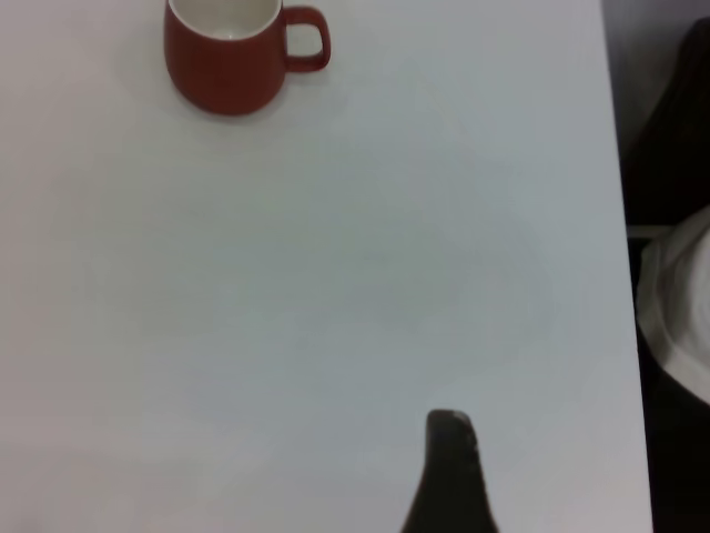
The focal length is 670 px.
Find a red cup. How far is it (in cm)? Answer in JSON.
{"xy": [227, 60], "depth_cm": 47.5}
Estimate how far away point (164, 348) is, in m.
0.450
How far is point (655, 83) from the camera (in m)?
0.814
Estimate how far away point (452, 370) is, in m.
0.470
